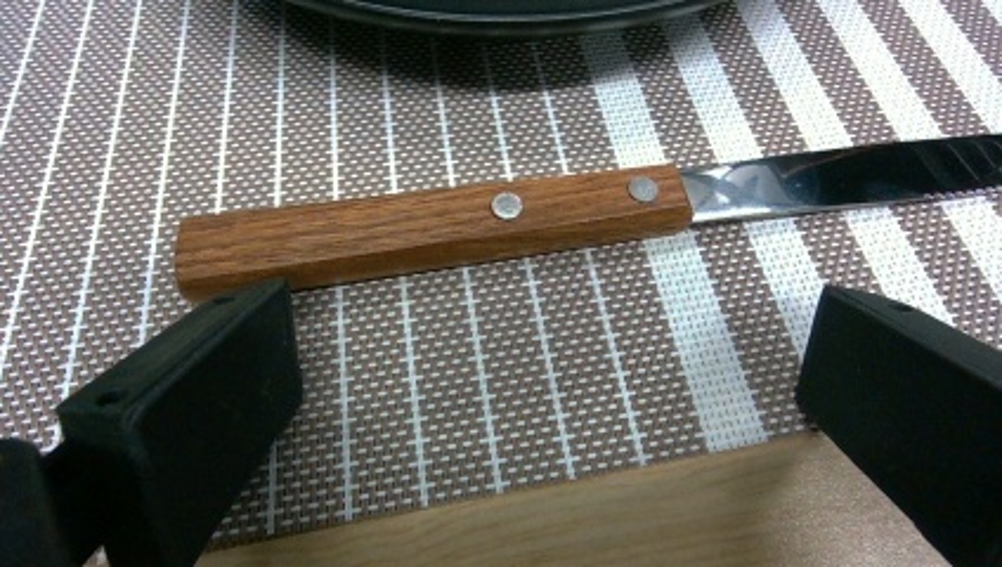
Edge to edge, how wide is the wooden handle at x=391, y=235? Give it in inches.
Around 0.6 in across.
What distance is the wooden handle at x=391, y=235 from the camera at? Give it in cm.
I'd say 9.6 cm.
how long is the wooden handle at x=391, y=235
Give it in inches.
I'd guess 3.8 in.
